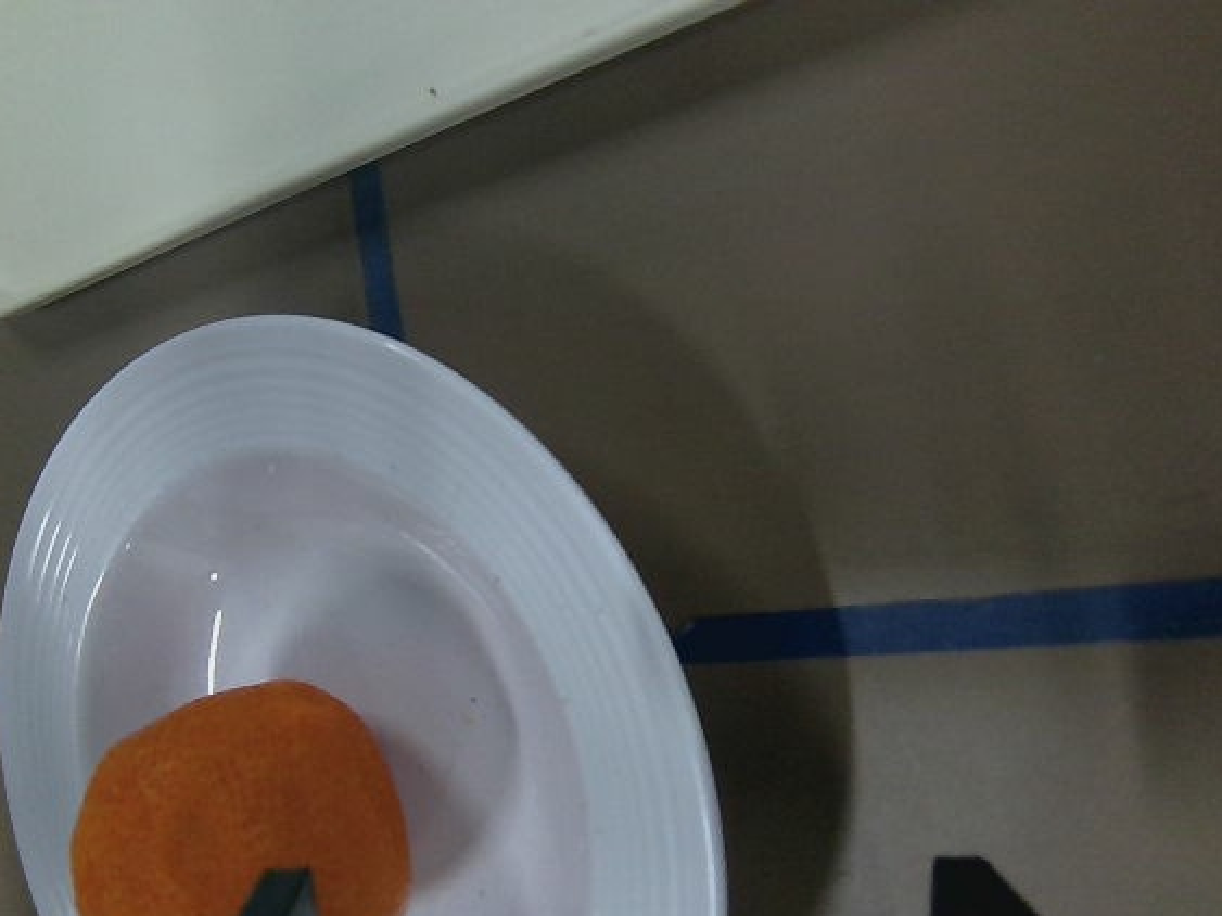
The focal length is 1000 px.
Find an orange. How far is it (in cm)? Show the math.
Position in the image: (257, 780)
Edge pixels: (72, 854), (403, 819)
Span in pixels = √((403 − 72)² + (854 − 819)²) = 333 px
True span ≈ 7.1 cm
Depth = focal length × true span ÷ span in pixels = 1000 × 7.1 ÷ 333 = 21.3 cm
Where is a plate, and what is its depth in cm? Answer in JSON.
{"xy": [285, 498], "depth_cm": 24.5}
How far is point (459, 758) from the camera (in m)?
0.242
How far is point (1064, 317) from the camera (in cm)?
17.1
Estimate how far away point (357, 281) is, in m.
0.251
